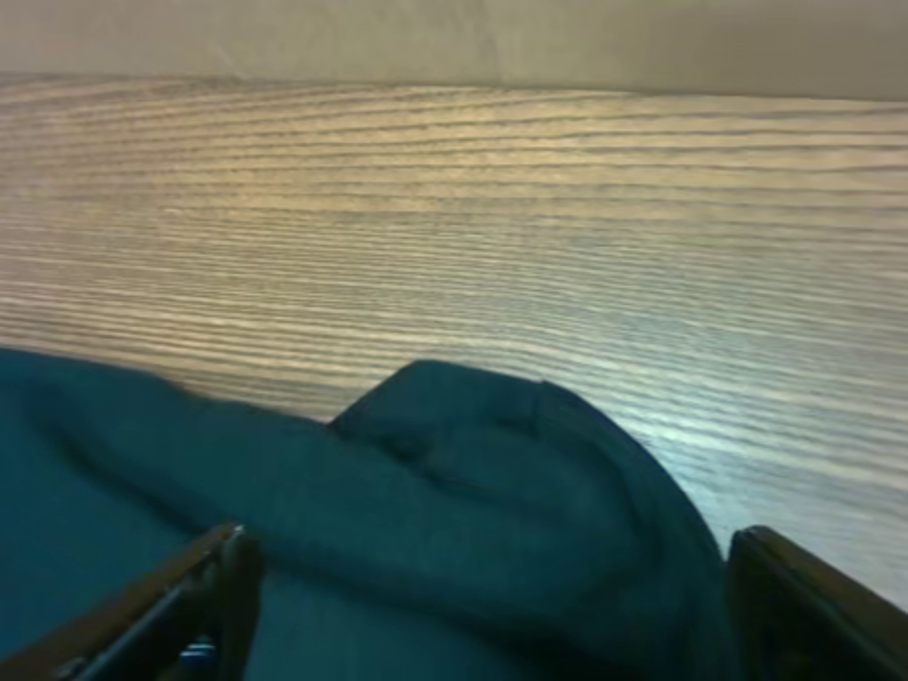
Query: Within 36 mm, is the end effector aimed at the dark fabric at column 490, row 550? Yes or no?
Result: no
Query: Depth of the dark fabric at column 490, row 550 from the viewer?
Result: around 211 mm
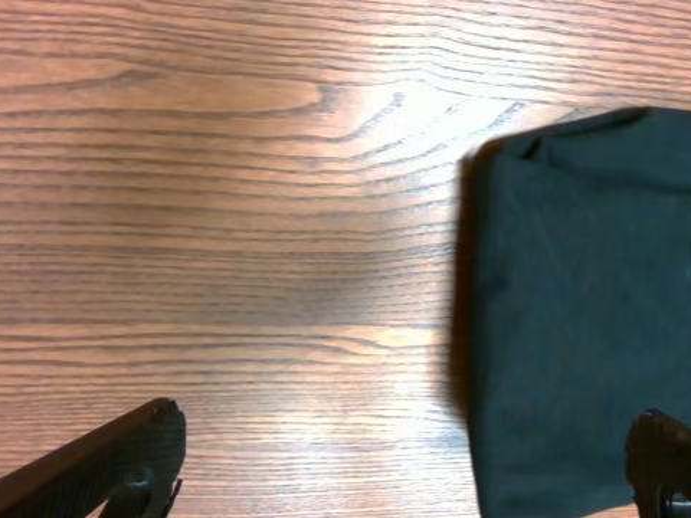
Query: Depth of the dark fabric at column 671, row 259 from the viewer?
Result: around 244 mm
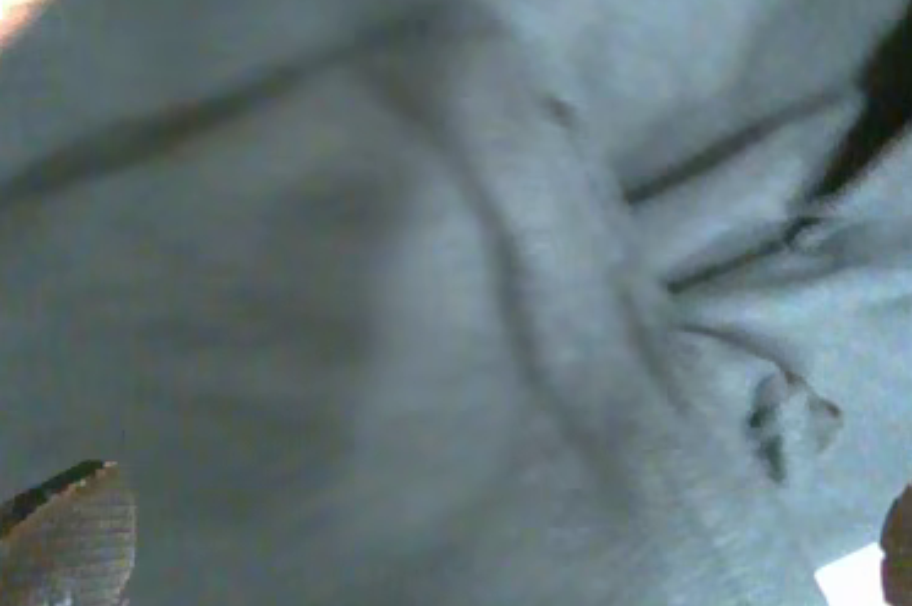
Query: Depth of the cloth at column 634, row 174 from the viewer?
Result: around 195 mm
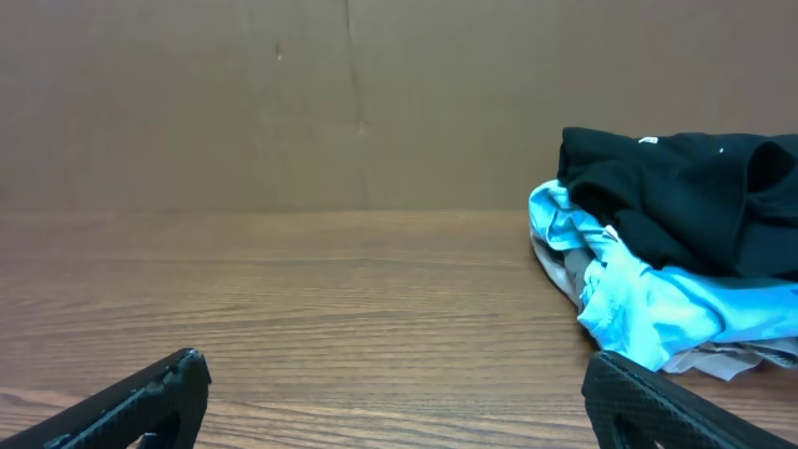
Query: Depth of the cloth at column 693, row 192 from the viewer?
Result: around 307 mm
